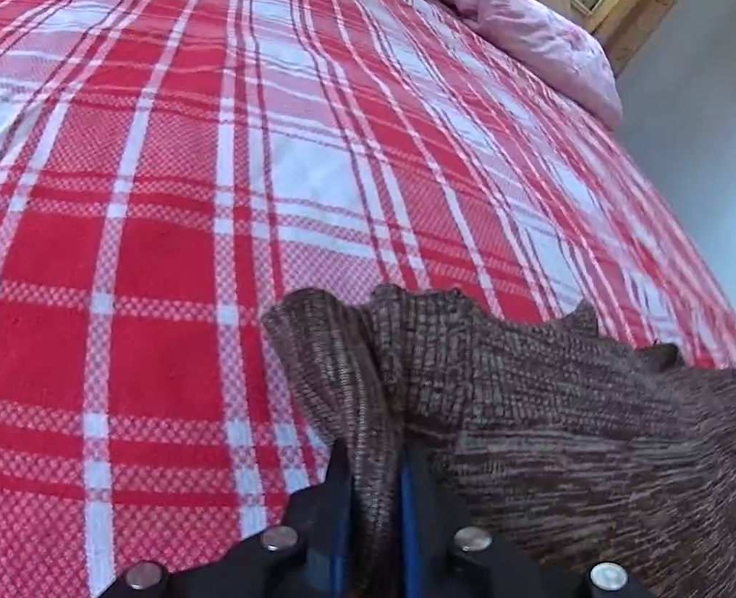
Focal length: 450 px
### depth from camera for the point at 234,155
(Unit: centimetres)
Around 17.8 cm.

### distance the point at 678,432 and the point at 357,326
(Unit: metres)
approx 0.202 m

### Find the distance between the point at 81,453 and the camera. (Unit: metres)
It's 0.090 m away.

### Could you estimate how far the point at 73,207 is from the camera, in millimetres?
Looks like 129 mm.

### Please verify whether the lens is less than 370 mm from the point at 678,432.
Yes

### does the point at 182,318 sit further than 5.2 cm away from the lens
Yes

